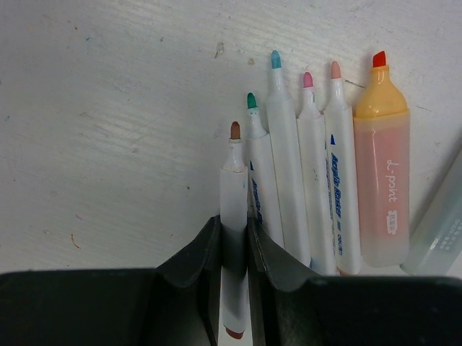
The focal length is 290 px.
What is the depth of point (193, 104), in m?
0.135
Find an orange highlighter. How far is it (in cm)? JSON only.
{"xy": [380, 118], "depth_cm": 12.4}
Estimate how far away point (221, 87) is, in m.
0.132
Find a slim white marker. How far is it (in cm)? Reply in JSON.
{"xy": [233, 173], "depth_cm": 12.3}
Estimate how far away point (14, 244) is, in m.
0.162
